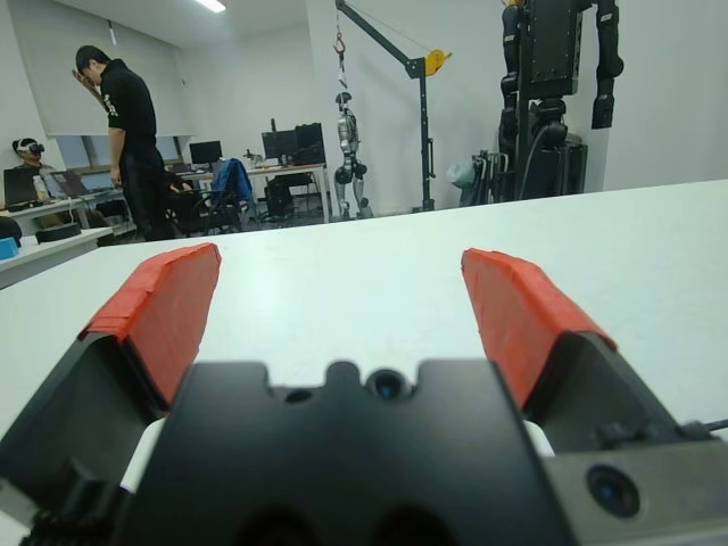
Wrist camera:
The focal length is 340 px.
Measured from the camera, the point at (x=527, y=240) is 18 inches away.
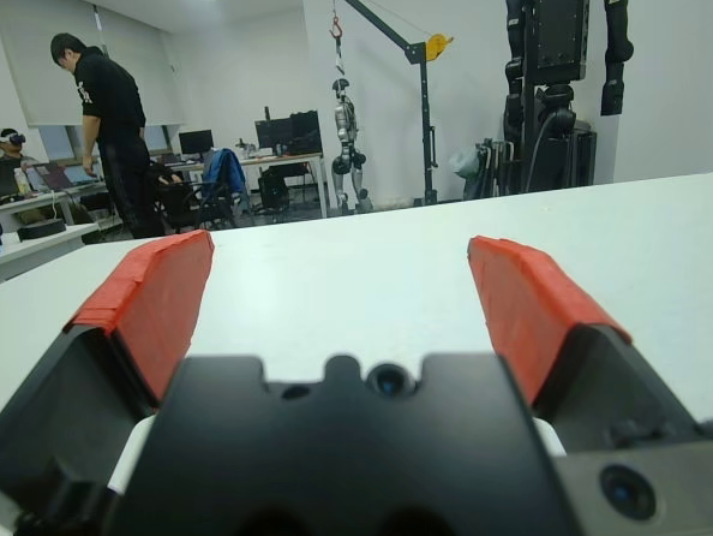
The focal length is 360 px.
Measured from the camera, the point at (x=169, y=60) is 182 inches away.
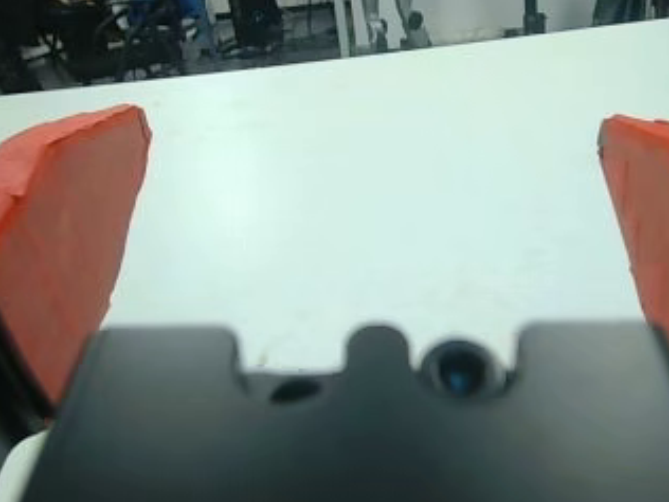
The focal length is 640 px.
Measured from the camera, the point at (x=530, y=157) is 14 inches away.
